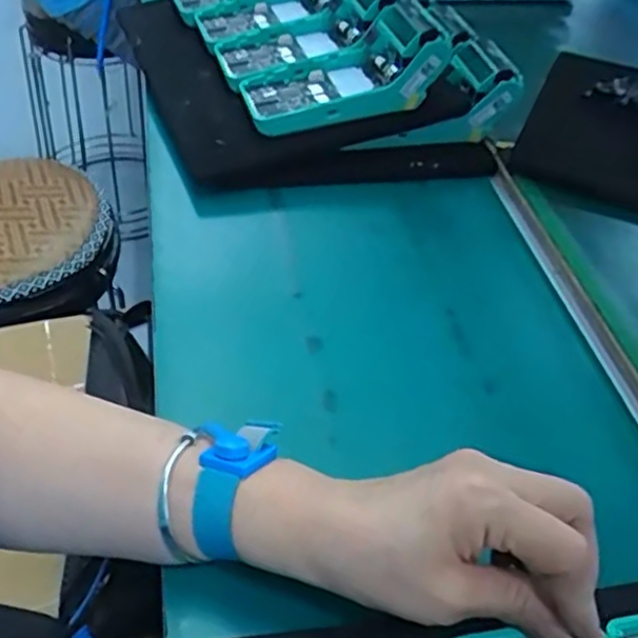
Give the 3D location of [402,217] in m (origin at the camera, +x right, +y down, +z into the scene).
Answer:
(0.067, -0.083, 0.594)

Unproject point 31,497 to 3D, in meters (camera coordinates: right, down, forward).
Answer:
(-0.143, 0.089, 0.345)

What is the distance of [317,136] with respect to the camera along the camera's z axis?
0.616 m

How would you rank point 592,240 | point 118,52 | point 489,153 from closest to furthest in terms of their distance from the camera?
point 592,240, point 489,153, point 118,52

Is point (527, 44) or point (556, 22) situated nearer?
point (527, 44)

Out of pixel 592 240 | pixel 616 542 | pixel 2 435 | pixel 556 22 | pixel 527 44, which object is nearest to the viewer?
pixel 2 435

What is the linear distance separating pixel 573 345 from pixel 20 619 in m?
0.417

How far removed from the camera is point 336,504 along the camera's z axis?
1.059 ft

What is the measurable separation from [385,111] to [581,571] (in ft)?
1.435

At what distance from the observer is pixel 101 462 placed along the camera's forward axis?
0.345 meters

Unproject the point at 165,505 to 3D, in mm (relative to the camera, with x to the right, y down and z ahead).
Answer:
(-74, 90, 342)

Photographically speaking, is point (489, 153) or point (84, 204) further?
point (84, 204)

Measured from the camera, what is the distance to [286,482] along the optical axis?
0.337 metres

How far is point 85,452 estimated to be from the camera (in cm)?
34.8

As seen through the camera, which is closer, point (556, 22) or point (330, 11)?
point (330, 11)

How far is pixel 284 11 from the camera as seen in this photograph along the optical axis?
29.34 inches

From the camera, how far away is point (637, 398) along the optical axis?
18.98 inches

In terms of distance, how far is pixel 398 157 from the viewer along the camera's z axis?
2.117ft

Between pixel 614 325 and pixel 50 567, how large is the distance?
1.522 feet

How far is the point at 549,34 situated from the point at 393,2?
0.318 metres

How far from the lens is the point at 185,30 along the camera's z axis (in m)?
0.750

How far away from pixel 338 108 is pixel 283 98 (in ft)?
0.167

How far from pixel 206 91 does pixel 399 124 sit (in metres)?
0.180
